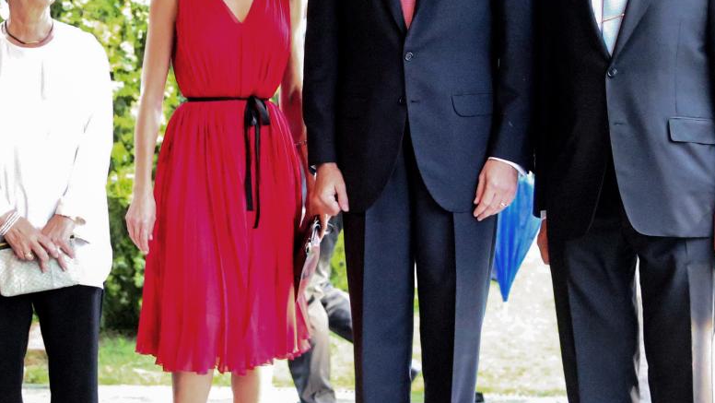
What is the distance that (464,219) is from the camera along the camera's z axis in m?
4.18

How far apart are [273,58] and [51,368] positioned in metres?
1.18

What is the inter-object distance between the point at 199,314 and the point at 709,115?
1.60m

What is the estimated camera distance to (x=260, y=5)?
4530mm

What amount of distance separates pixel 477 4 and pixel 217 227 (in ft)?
3.47

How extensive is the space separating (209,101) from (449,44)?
2.69ft

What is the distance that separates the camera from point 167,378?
910 centimetres

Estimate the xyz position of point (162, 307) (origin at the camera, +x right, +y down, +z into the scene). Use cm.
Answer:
(-60, 33, 457)

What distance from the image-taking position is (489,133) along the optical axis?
4192 mm

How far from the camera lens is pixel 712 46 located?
402 cm

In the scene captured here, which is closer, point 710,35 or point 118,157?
point 710,35

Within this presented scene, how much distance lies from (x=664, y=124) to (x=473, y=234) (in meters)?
0.61

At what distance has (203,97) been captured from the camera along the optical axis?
14.9ft

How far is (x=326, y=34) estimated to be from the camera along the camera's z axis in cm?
428

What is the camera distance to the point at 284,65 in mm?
4600

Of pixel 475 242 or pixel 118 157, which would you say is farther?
pixel 118 157

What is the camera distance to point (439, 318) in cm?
422

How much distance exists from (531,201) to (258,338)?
1.96 metres

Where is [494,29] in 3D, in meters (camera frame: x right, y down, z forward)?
(0.39, -0.49, 4.21)

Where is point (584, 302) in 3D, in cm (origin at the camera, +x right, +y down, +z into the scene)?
(63, 28, 417)
